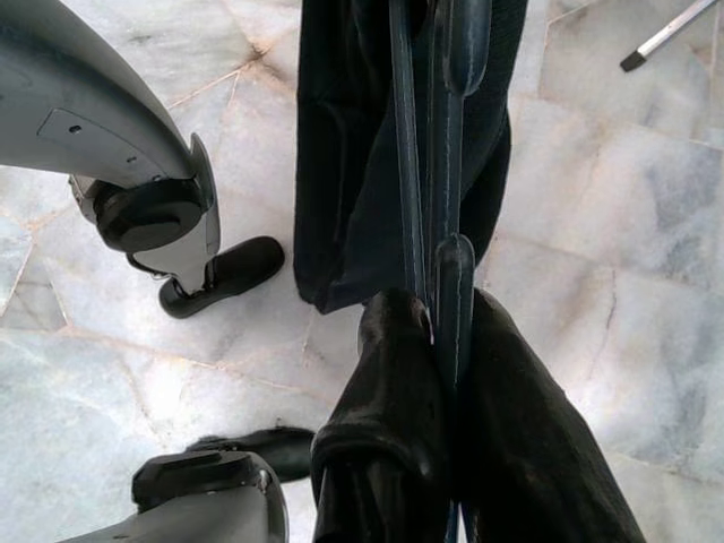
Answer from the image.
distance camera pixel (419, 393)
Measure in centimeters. 6.1
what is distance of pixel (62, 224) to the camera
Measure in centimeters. 68.1
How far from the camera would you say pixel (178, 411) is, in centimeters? 62.1
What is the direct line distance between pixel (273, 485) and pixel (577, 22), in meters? 0.915
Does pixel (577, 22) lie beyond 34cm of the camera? Yes.
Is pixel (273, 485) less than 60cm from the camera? Yes.
